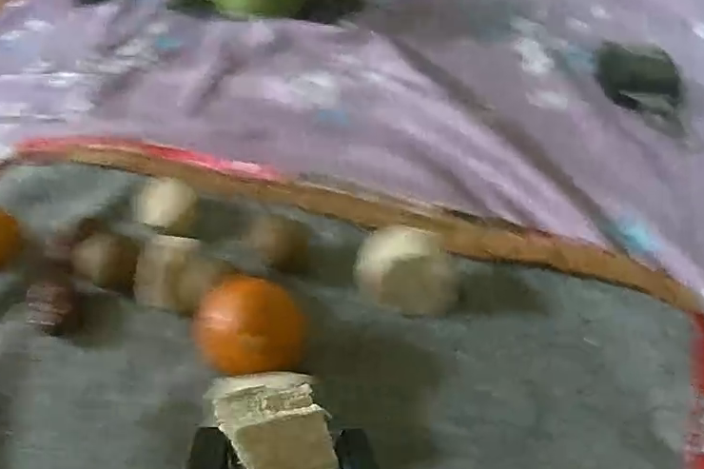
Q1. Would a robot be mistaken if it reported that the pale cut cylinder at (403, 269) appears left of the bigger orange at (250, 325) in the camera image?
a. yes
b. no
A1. a.

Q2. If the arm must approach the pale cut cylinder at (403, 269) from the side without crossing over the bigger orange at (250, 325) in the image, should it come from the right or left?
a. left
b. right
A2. b.

